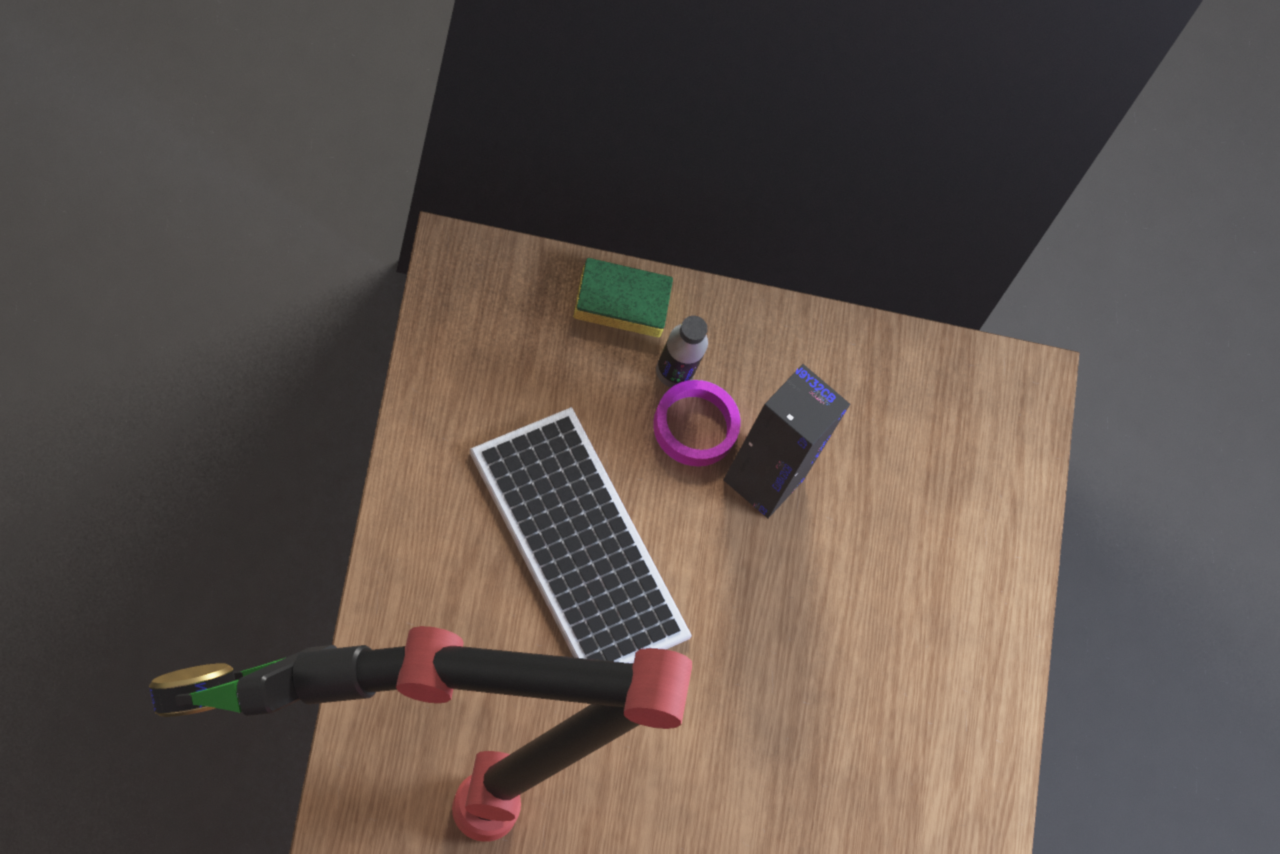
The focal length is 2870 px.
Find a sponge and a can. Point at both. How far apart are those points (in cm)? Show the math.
Sponge: at (623, 297), depth ≈ 333.0 cm
Can: at (187, 685), depth ≈ 284.8 cm
Difference across the image ≈ 59.2 cm
Depth difference = 333.0 - 284.8 = 48.2 cm
Distance = √(difference across the image² + depth difference²) = √(59.2² + 48.2²) = 76.3 cm
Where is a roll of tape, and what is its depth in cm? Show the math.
Location: (709, 395)
Edge pixels: (659, 404), (734, 442)
Span in the image = √((734 - 659)² + (442 - 404)²) = 84 px
Physical span ≈ 9.6 cm
Depth = focal length · physical span / span in the image = 2870 · 9.6 / 84 = 328.0 cm
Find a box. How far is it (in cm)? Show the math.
Location: (786, 440)
Edge pixels: (754, 422), (815, 460)
Span in the image = √((815 - 754)² + (460 - 422)²) = 72 px
Physical span ≈ 7.9 cm
Depth = focal length · physical span / span in the image = 2870 · 7.9 / 72 = 314.9 cm
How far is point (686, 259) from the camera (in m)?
4.019
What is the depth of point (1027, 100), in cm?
350.4
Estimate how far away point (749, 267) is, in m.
4.013
